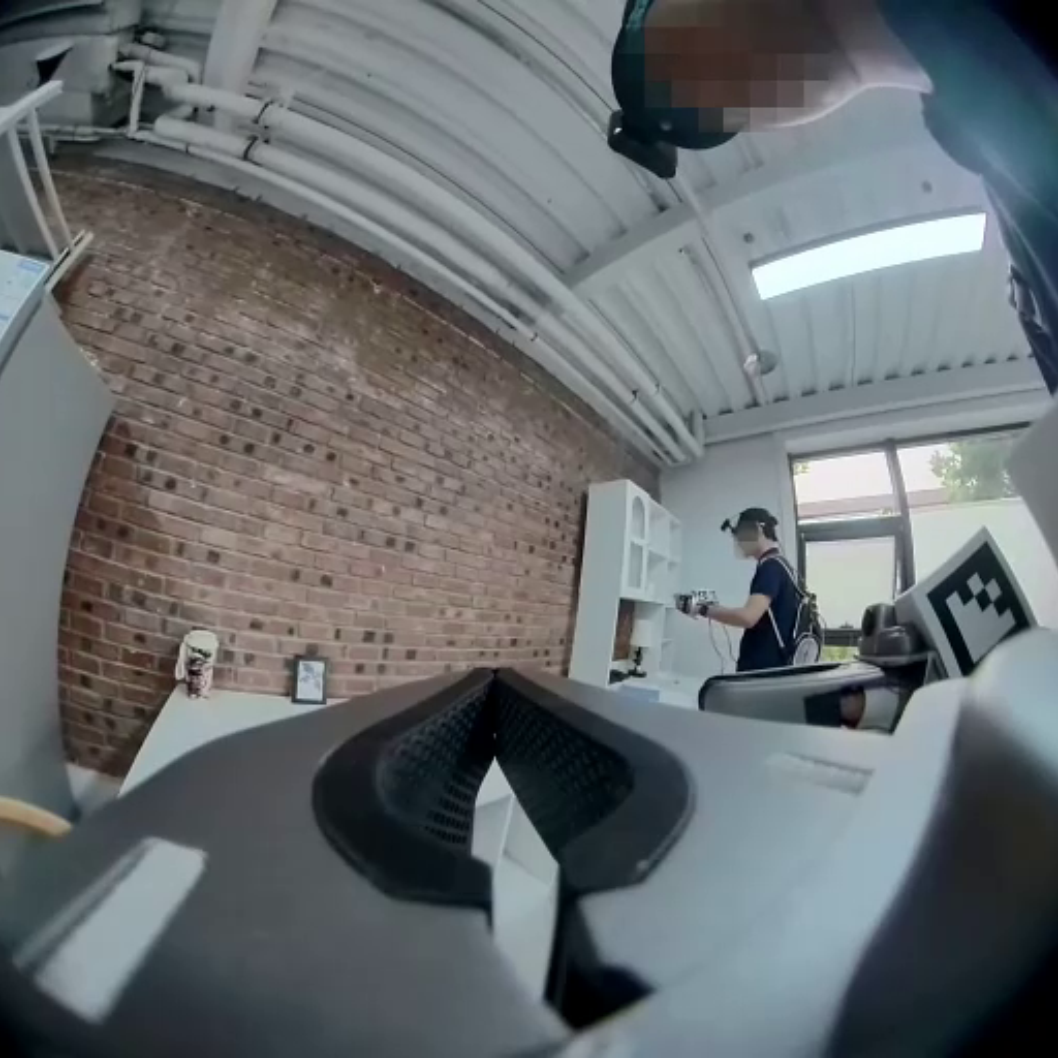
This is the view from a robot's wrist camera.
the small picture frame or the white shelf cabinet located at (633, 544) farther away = The white shelf cabinet
